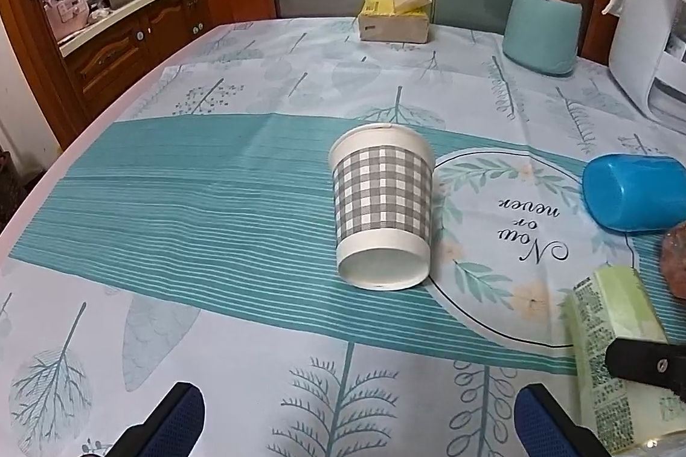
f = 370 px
- If you read the photo like a line of English text, does the mint-green canister come before or after the middle?
= after
- If a divider is placed between the grey-checked white paper cup near (381, 165) and the smooth blue plastic cup near (630, 192), on which side of it in the image does the grey-checked white paper cup near (381, 165) end up, left or right?
= left
- If x were measured leftward from the right edge, which of the smooth blue plastic cup near (630, 192) and the image centre would have the higher x, the object or the centre?
= the centre
- If a push sent the grey-checked white paper cup near (381, 165) sliding toward the mint-green canister, which direction would it head from the camera's viewpoint, right or left?
= right
- With a dark bar growing down from the image's top, would the smooth blue plastic cup near (630, 192) stay uncovered longer than the mint-green canister?
= yes
